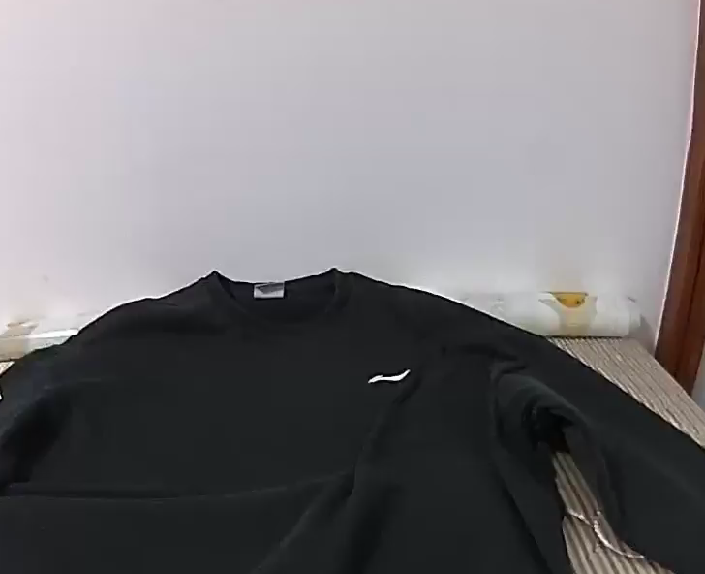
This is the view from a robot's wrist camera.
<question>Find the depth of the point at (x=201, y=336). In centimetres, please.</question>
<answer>around 69.9 centimetres</answer>
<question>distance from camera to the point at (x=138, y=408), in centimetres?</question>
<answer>around 57.4 centimetres</answer>
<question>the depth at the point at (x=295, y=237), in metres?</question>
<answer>around 0.754 metres</answer>
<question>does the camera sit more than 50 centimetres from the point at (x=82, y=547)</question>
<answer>no</answer>
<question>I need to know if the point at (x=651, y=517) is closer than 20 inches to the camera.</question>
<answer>yes</answer>
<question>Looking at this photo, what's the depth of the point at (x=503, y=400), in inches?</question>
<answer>around 20.9 inches</answer>
